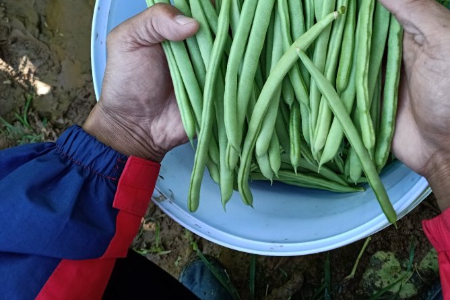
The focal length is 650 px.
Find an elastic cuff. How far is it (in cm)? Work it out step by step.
Location: (90, 153)
Edge pixels: (60, 136), (122, 170)
Span in pixels = √((122 − 60)² + (170 − 136)²) = 71 px
Actual span ≈ 4.7 cm
Distance = focal length × actual span / span in pixels = 650 × 4.7 / 71 = 43.0 cm
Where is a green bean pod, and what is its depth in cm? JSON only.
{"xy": [391, 64], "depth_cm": 38.5}
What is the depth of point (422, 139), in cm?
40.0
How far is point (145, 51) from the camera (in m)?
0.421
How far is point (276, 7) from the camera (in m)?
0.403
